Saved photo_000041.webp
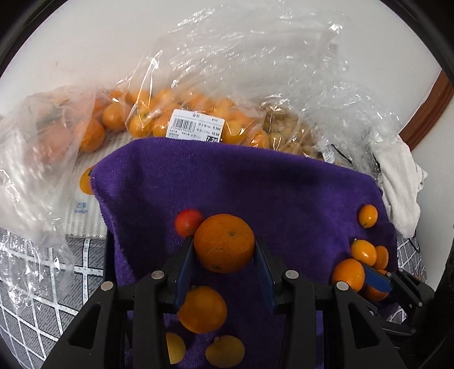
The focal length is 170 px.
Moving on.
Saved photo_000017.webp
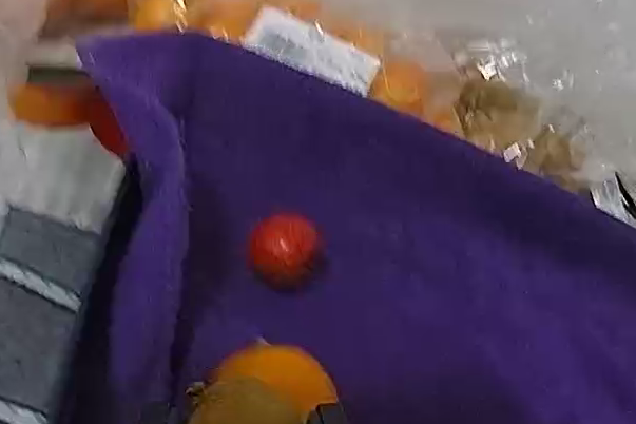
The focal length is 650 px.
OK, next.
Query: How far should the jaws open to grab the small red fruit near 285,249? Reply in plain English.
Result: Close to 22 mm.
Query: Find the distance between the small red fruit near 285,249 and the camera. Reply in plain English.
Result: Somewhere near 194 mm.
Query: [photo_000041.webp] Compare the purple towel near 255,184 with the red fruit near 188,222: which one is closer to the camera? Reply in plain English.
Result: Closer: the red fruit
